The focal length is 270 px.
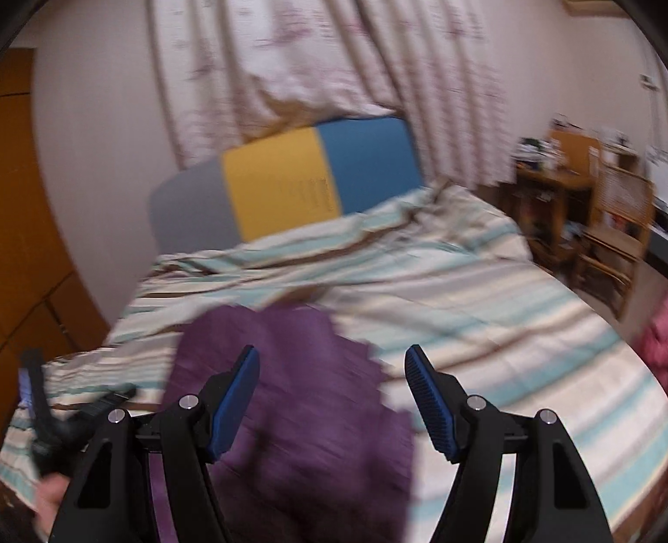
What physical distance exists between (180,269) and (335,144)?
2.512 ft

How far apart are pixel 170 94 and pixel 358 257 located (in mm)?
1121

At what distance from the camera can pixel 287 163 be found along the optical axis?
0.957 m

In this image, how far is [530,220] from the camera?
1.218 meters

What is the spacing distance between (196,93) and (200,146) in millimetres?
268

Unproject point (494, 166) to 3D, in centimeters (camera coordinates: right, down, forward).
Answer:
(85.0, -56.9, 116.2)

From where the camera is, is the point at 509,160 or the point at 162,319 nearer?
the point at 162,319

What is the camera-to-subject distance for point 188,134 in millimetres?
979

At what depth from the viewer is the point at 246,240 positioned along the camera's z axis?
3.237 ft

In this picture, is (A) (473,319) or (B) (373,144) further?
(B) (373,144)

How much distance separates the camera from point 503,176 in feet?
3.928

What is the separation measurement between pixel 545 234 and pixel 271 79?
61.72 inches

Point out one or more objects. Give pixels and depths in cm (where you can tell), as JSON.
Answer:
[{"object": "purple jacket", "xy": [296, 405]}, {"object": "wooden desk", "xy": [557, 188]}, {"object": "striped bed", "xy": [504, 340], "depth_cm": 31.3}]

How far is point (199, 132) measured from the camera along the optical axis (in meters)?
0.994

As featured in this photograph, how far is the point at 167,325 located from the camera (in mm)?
579

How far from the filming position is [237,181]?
0.942 metres

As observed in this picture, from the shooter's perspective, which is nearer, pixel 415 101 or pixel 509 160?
pixel 415 101

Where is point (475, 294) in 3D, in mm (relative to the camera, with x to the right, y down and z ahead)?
(243, 37, 413)
